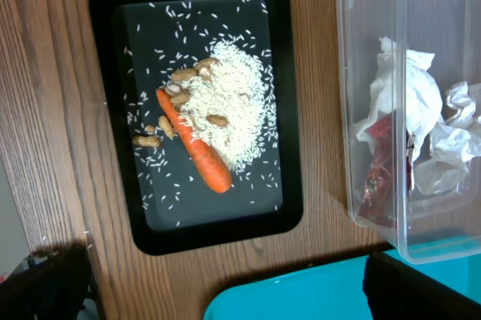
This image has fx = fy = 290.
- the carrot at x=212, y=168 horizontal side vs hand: left
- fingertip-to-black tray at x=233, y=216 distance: 26 centimeters
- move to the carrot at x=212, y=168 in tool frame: 2 centimeters left, 7 centimeters down and 21 centimeters forward
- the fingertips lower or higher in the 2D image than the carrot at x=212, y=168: lower
